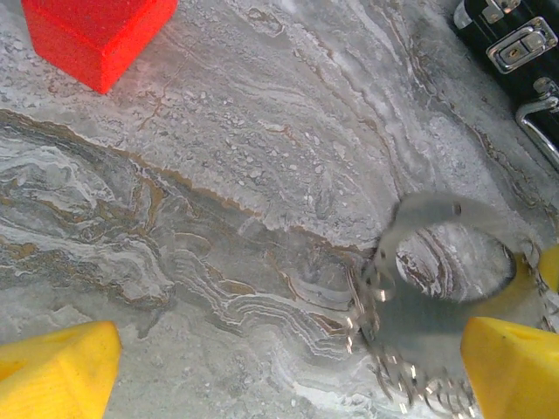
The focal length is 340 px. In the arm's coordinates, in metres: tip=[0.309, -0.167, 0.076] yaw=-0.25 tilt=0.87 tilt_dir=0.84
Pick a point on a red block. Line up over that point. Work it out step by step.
Red block: pixel (96, 35)
Where the gripper would land: (218, 330)
Gap right in the picture ≈ -0.061 m
Gap up in the picture ≈ 0.100 m
Picture right, in the arm's axes = (cos(yaw), sin(yaw)) = (cos(-0.25), sin(-0.25)) = (0.969, -0.247)
Picture up, in the arm's axes = (-sin(yaw), cos(yaw)) = (0.247, 0.969)
Move = gap right · picture right + gap up · picture up = -0.061 · (0.969, -0.247) + 0.100 · (0.247, 0.969) = (-0.034, 0.112) m
New position = tip + move = (0.309, -0.167) + (-0.034, 0.112) = (0.275, -0.055) m
Distance to move = √((-0.034)² + 0.112²) = 0.117 m
Lined up before the move (within 0.02 m)? 0.117 ≥ 0.02, so no
